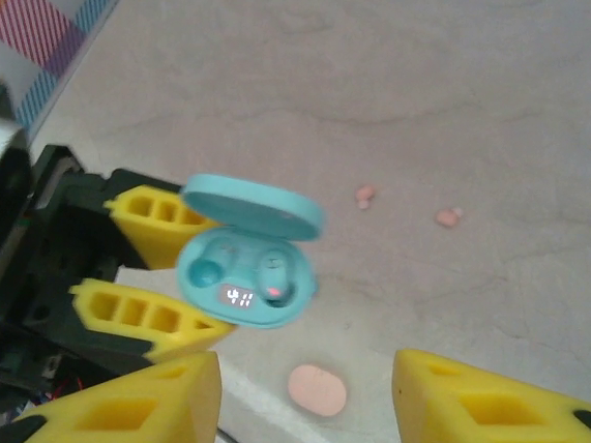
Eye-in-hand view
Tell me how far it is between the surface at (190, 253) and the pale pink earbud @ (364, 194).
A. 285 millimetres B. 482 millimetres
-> A. 285 millimetres
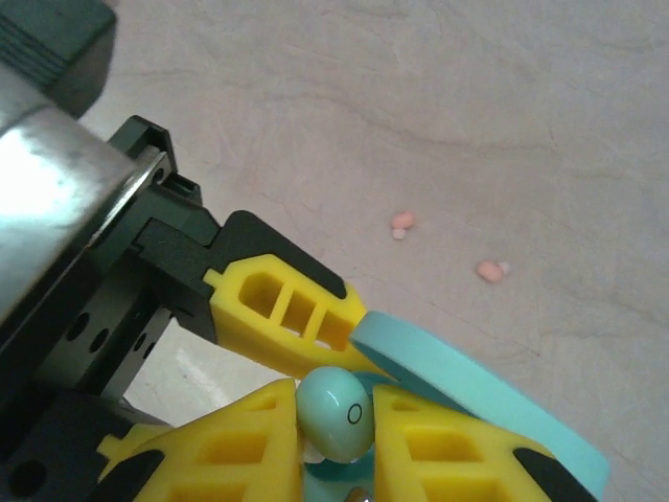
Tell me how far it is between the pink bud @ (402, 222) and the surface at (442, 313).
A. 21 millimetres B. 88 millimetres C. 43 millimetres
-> B. 88 millimetres
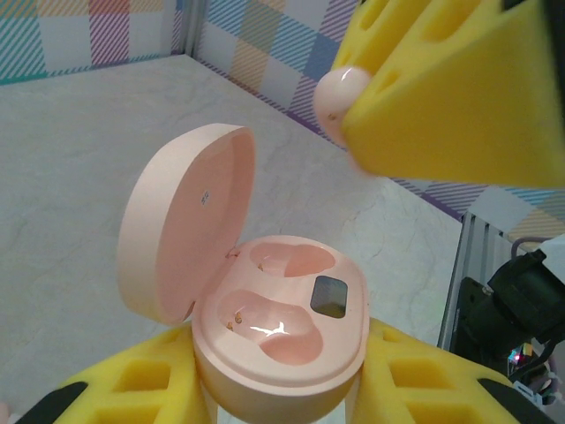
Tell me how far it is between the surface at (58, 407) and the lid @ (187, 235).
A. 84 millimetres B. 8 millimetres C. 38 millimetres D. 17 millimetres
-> C. 38 millimetres
